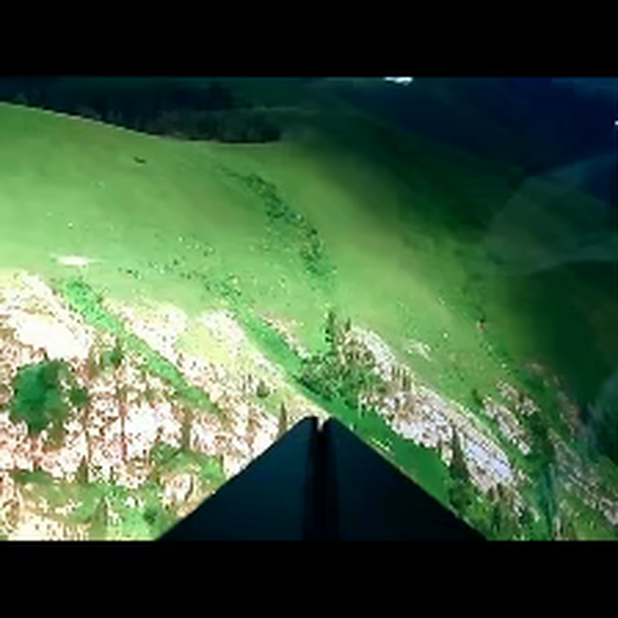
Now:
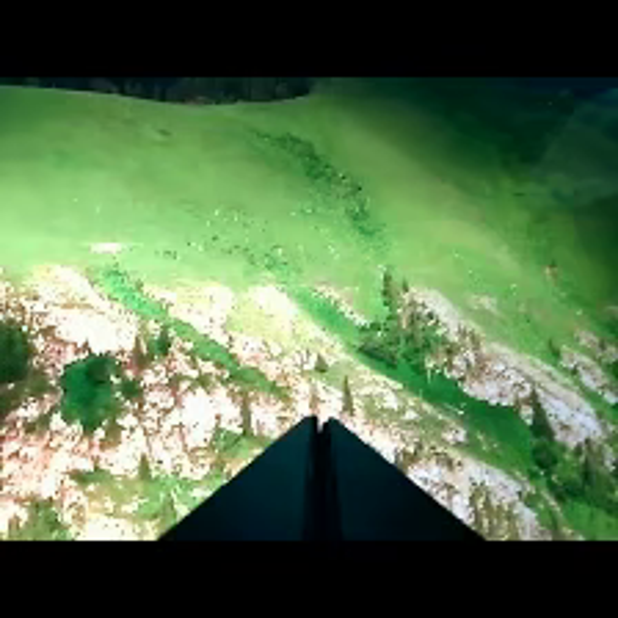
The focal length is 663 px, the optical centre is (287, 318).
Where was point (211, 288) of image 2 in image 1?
[167, 308]
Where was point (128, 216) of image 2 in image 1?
[96, 234]
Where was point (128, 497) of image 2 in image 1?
[63, 500]
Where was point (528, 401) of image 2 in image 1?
[449, 444]
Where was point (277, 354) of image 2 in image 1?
[222, 376]
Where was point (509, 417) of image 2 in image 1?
[430, 457]
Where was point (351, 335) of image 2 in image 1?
[293, 365]
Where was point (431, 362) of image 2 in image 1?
[364, 399]
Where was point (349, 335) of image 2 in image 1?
[290, 365]
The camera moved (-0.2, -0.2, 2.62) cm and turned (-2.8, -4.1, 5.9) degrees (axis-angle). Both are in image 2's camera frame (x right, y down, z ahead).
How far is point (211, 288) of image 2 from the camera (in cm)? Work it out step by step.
Match in image 1: (167, 308)
Lens distortion: small
Without the rotation = (167, 308) rotated by (2.8, 4.1, -5.9) degrees = (213, 286)
Parallax in x = 213 − 211 = 2 px, too small to triangulate
Depth by eye ≈ 33.3 cm
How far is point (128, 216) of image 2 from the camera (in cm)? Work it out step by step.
Match in image 1: (96, 234)
Lens distortion: small
Without the rotation = (96, 234) rotated by (2.8, 4.1, -5.9) degrees = (136, 220)
Parallax in x = 136 − 128 = 8 px, too small to triangulate
Depth by eye ≈ 33.1 cm
